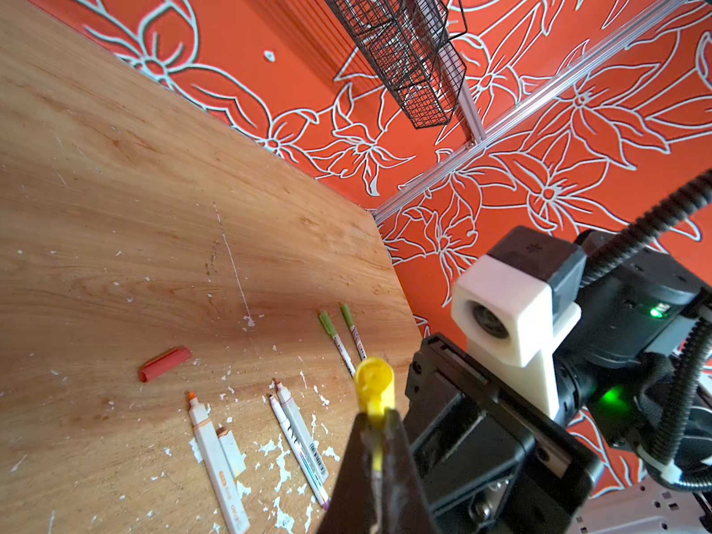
**Relative to the gripper in the camera image, which side does the pale grey cap located at 232,446 occupy, right or left?**
left

**Nudging the orange-red cap located at 165,362 sideways with fingers on its right side in the camera's view: away from the gripper or toward the gripper?**
away from the gripper

**If the robot collected items in top-down order as shown in the photo, which of the pale grey cap located at 232,446 or the orange-red cap located at 165,362 would be collected later?**
the pale grey cap

**To slide the pale grey cap located at 232,446 toward the centre of the photo, which side of it should you push on, right or left?**
left

